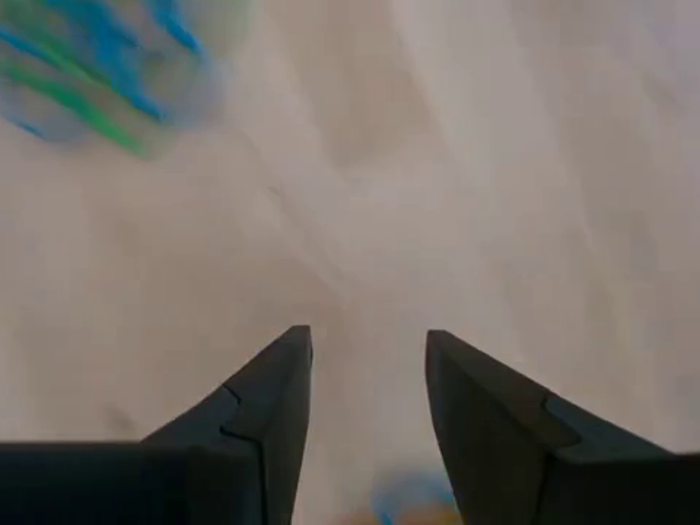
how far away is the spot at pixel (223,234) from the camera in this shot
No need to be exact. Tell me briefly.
From the lens, the spot at pixel (223,234) is about 18 cm away.
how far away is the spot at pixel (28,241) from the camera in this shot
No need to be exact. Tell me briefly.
From the lens, the spot at pixel (28,241) is about 17 cm away.
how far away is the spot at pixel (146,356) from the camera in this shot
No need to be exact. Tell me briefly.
From the lens, the spot at pixel (146,356) is about 18 cm away.
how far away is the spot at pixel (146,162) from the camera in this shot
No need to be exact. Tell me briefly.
From the lens, the spot at pixel (146,162) is about 18 cm away.
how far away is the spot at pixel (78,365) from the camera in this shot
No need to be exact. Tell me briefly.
From the lens, the spot at pixel (78,365) is about 18 cm away.
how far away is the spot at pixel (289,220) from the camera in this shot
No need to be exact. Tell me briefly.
From the lens, the spot at pixel (289,220) is about 19 cm away.
